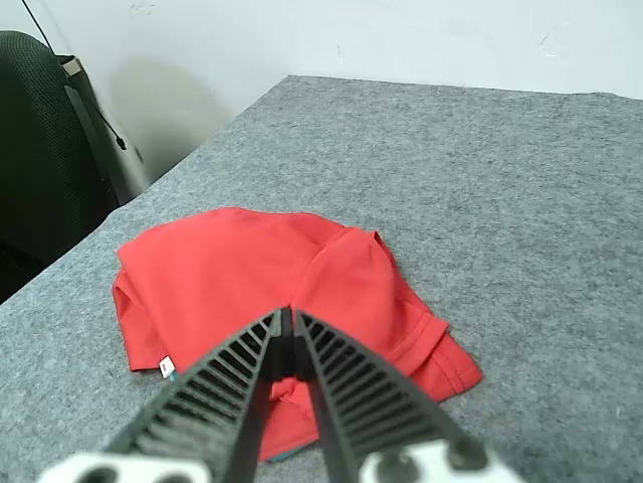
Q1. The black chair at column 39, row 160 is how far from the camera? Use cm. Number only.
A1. 53.7

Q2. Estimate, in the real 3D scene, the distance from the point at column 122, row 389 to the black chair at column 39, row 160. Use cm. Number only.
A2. 36.1

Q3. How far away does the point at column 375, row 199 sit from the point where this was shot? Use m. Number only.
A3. 0.393

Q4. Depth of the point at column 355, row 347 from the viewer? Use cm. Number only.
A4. 10.9

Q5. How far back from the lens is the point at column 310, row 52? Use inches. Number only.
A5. 23.0

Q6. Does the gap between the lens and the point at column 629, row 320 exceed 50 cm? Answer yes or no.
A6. No.

